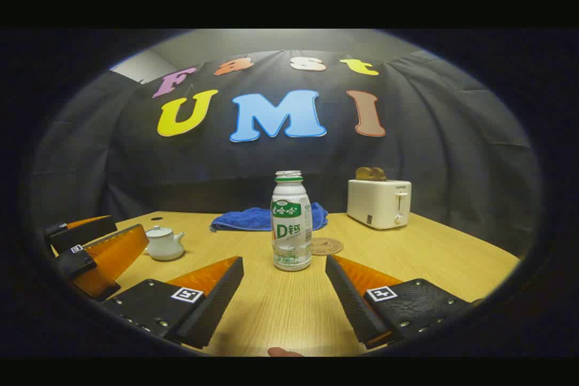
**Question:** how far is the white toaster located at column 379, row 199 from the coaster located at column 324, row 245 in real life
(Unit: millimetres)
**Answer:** About 224 millimetres, straight-line.

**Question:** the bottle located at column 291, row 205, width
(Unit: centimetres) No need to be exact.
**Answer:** It's about 6 centimetres across.

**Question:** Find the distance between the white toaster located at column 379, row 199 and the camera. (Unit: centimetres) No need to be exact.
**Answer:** Somewhere near 38 centimetres.

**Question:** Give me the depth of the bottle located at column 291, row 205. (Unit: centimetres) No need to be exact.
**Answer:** The camera is 23 centimetres from the bottle located at column 291, row 205.

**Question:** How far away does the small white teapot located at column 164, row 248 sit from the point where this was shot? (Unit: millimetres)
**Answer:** Maybe 252 millimetres.

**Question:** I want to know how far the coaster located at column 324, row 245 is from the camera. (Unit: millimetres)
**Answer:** Estimated at 322 millimetres.

